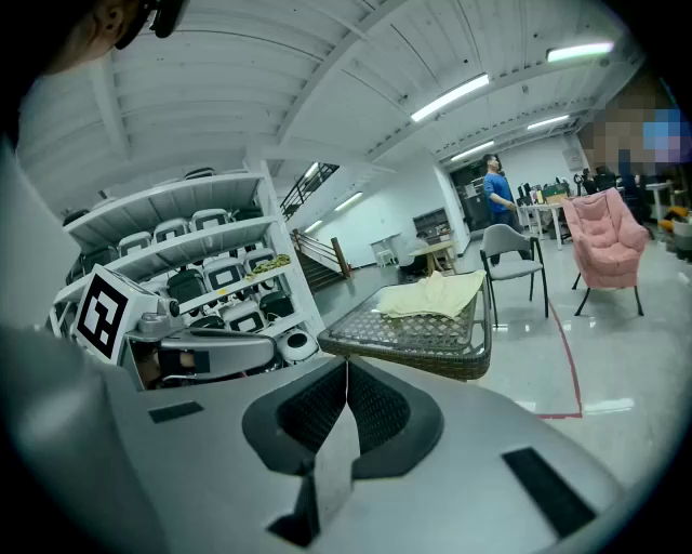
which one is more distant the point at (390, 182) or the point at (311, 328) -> the point at (390, 182)
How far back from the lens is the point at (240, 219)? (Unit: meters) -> 1.22 m
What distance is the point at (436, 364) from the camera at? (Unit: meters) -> 0.34 m
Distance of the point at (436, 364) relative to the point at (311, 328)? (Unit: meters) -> 1.53 m
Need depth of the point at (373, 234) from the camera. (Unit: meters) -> 5.02 m
